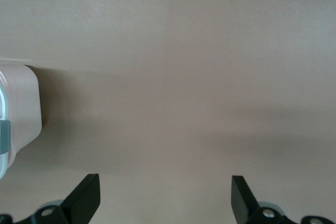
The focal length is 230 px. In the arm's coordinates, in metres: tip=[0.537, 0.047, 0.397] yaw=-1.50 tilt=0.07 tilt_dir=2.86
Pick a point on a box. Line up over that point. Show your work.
Box: at (18, 104)
Going straight down, the gripper lands at: (180, 93)
Gap right in the picture ≈ -0.334 m
Gap up in the picture ≈ -0.002 m
Picture right, in the arm's axes = (cos(yaw), sin(yaw)) = (cos(-1.50), sin(-1.50)) = (0.071, -0.997)
Picture up, in the arm's axes = (-sin(yaw), cos(yaw)) = (0.997, 0.071)
Move = gap right × picture right + gap up × picture up = -0.334 × (0.071, -0.997) + (-0.002) × (0.997, 0.071) = (-0.026, 0.333) m
Target = tip + move = (0.537, 0.047) + (-0.026, 0.333) = (0.511, 0.380) m
Length of the move = √((-0.026)² + 0.333²) = 0.334 m
Already lined up (within 0.02 m)? 0.334 ≥ 0.02, so no
